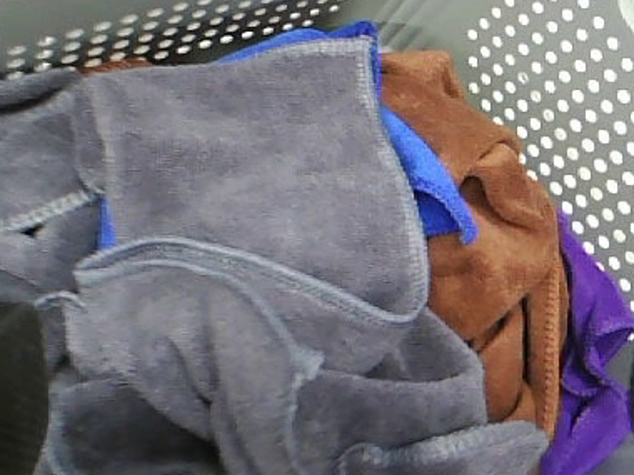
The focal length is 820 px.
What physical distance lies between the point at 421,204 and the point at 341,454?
9.8 cm

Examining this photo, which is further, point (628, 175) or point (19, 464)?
point (628, 175)

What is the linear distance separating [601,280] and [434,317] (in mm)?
109

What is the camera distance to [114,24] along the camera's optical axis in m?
0.29

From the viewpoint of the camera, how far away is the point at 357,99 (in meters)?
0.31

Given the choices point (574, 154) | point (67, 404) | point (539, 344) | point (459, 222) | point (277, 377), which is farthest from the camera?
point (574, 154)

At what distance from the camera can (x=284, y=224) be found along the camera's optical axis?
10.88 inches

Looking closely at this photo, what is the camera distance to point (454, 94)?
39.1cm

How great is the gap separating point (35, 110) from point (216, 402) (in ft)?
0.42

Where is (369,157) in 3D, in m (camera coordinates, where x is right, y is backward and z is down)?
(0.019, -0.297, -0.029)

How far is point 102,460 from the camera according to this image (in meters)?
0.24

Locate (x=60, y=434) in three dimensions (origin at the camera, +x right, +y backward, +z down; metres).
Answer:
(-0.069, -0.235, 0.053)

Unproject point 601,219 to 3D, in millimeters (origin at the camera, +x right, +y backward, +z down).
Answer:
(127, -367, -8)

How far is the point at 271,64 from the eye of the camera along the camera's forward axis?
0.31m

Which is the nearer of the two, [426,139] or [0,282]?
[0,282]

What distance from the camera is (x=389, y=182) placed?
29.0cm

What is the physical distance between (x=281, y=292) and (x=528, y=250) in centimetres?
11.5

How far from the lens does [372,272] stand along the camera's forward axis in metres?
0.28

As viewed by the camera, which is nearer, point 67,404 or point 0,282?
point 67,404

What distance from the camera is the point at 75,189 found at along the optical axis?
0.29 meters

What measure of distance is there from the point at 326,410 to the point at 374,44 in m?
0.15

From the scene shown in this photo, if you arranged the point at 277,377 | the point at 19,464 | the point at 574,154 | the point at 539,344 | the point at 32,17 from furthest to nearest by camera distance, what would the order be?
1. the point at 574,154
2. the point at 539,344
3. the point at 32,17
4. the point at 277,377
5. the point at 19,464

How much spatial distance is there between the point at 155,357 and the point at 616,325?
20.9 cm
